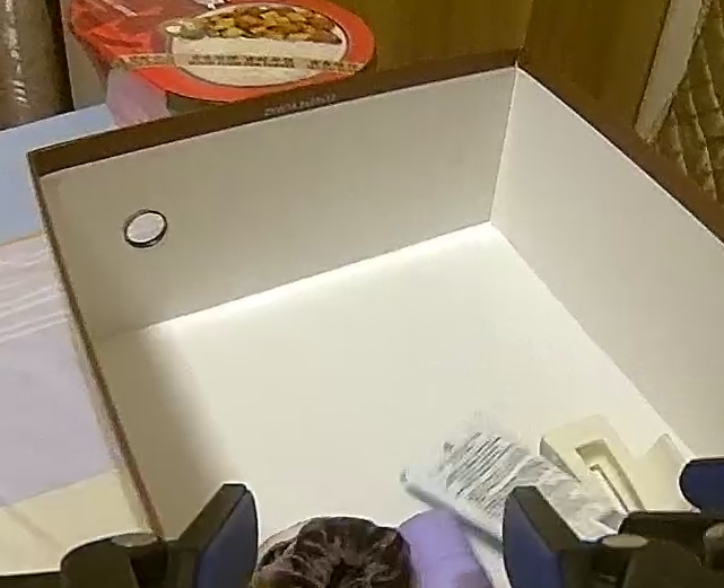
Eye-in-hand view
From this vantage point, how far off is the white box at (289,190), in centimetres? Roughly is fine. roughly 38 centimetres
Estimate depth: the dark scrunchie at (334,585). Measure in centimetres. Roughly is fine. roughly 28 centimetres
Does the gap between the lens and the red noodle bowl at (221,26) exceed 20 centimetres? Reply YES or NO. YES
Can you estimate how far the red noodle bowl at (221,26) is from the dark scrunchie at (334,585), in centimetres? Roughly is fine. roughly 30 centimetres
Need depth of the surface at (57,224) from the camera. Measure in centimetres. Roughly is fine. roughly 33 centimetres
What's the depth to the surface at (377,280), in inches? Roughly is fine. roughly 17 inches
